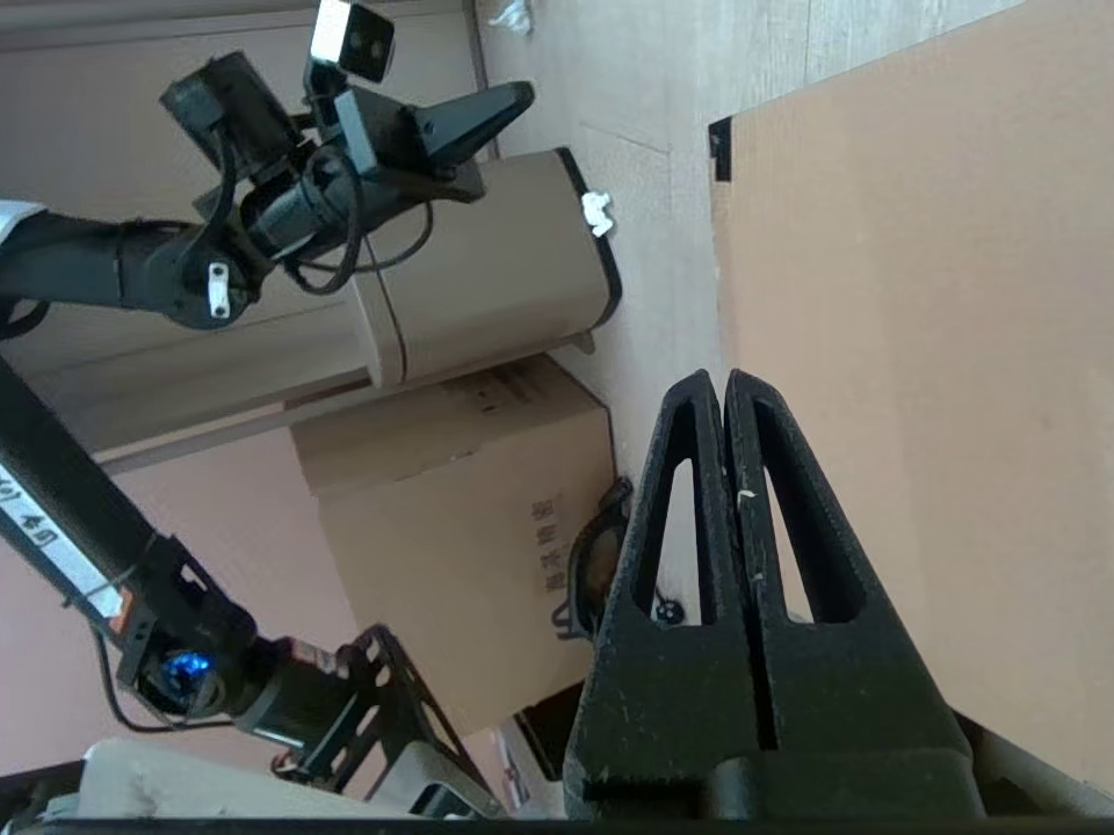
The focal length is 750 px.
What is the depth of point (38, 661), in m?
1.088
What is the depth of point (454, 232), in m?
0.882
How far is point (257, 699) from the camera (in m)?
0.582
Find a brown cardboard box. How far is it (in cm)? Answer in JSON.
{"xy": [462, 467], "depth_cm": 105.5}
